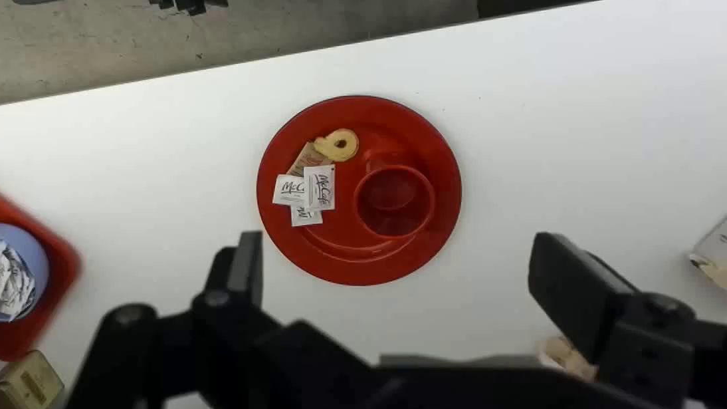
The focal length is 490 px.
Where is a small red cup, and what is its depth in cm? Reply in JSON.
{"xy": [395, 201], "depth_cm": 62.9}
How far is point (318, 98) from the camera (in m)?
0.609
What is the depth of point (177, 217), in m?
0.697
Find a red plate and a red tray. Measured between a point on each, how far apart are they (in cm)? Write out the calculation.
Red plate: pixel (358, 272), depth ~ 66.8 cm
Red tray: pixel (56, 264), depth ~ 73.9 cm
Difference across the image ~ 44.9 cm
Depth difference = 73.9 - 66.8 = 7.1 cm
Distance = sqrt(difference across the image**2 + depth difference**2) = sqrt(44.9**2 + 7.1**2) = 45.5 cm
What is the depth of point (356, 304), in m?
0.700
